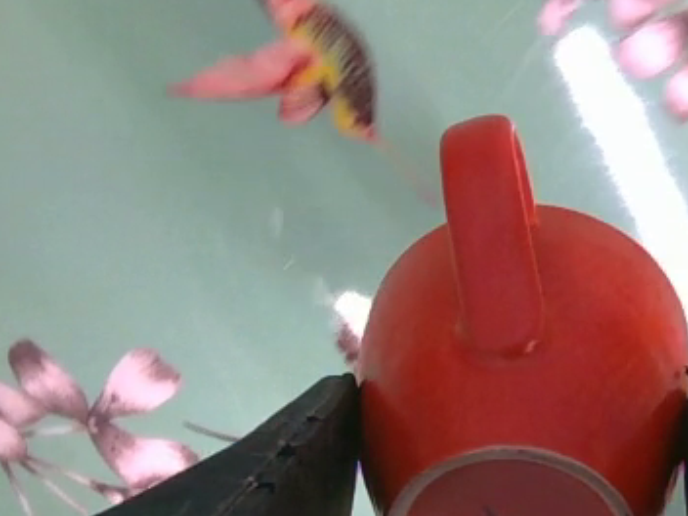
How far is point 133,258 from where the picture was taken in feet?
0.798

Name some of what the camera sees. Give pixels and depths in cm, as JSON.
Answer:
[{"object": "orange-red mug", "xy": [528, 384], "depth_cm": 11.9}]

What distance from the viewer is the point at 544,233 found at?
129mm

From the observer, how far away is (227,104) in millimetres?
232

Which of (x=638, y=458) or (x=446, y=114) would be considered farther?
(x=446, y=114)

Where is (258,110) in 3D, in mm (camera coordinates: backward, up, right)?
(-232, 38, -21)

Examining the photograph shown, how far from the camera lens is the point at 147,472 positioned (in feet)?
0.854

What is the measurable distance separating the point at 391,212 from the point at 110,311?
81 millimetres

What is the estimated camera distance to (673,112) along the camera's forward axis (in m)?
0.227

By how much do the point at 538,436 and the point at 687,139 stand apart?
14.6cm

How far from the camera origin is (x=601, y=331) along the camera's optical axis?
12.1 cm

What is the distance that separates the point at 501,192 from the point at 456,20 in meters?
0.116

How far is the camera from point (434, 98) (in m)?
0.229

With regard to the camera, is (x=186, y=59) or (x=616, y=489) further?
(x=186, y=59)

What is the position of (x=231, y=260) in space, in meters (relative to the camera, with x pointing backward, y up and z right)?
(-0.242, -0.001, -0.029)

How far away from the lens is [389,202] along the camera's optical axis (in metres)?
0.237

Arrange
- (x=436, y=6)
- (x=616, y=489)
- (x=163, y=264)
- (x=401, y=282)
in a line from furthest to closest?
(x=163, y=264), (x=436, y=6), (x=401, y=282), (x=616, y=489)
